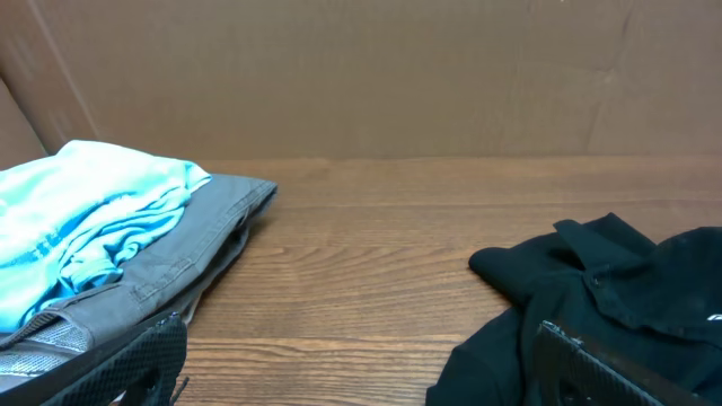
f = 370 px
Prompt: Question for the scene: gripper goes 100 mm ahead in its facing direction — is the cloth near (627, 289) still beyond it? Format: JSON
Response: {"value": true}

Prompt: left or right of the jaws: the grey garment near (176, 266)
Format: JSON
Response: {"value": "left"}

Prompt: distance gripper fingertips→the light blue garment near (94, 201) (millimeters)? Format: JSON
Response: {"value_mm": 312}

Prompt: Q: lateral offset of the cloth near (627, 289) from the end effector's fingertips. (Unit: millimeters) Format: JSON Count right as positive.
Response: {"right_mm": 233}

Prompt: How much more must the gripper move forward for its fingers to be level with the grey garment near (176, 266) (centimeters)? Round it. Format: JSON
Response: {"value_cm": 17}

